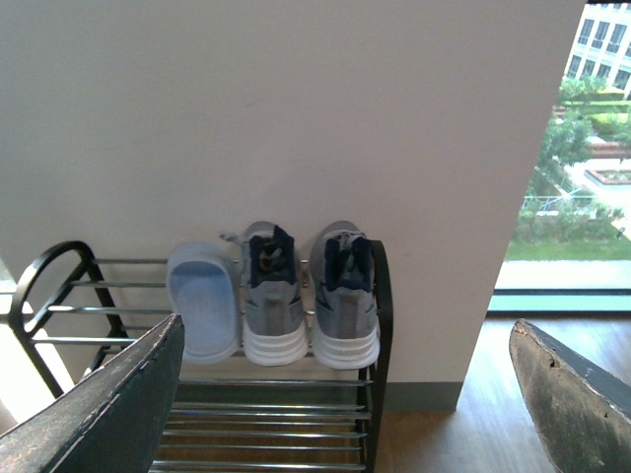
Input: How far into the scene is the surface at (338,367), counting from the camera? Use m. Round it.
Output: Roughly 0.51 meters.
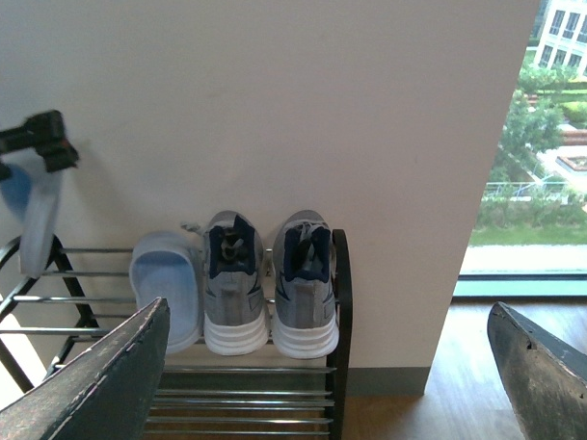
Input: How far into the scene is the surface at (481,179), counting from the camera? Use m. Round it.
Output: Roughly 0.63 meters.
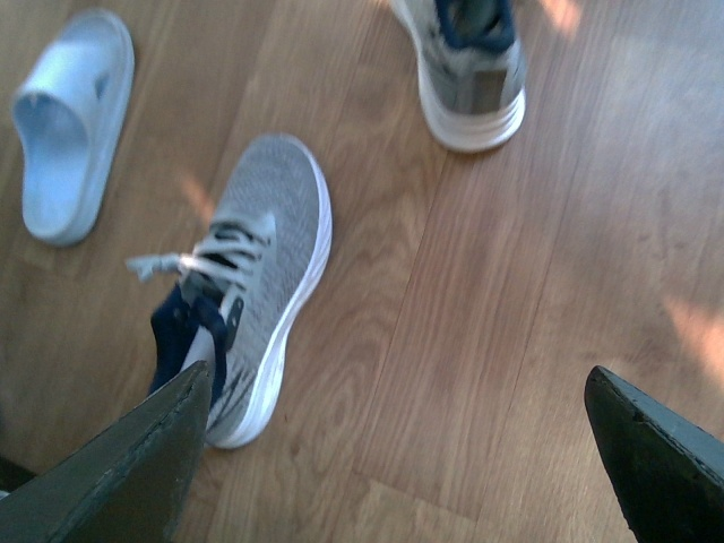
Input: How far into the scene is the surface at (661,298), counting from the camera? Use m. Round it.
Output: Roughly 0.35 meters.
